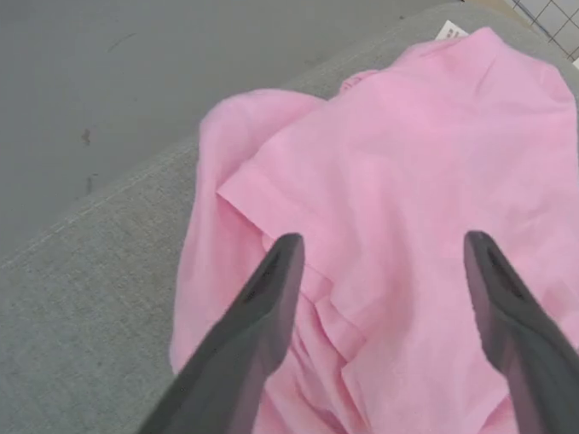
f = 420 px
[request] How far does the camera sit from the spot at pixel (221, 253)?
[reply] Its depth is about 18.3 cm.
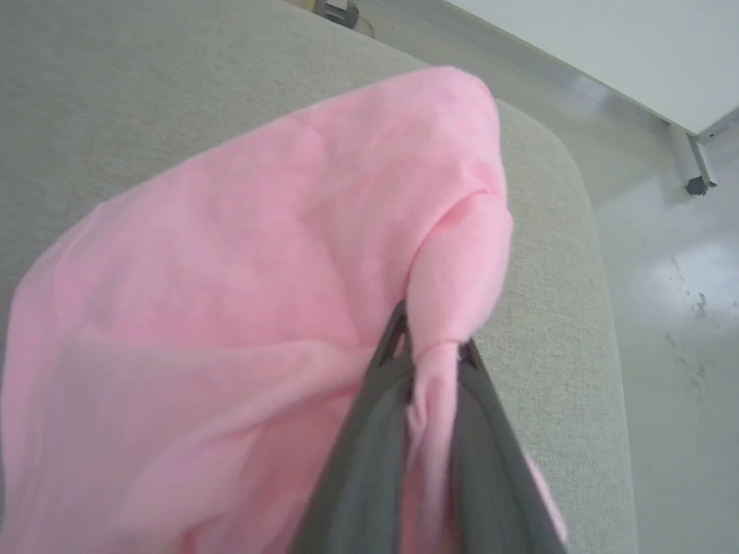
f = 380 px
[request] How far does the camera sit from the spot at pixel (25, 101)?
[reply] Its depth is about 19.1 cm.
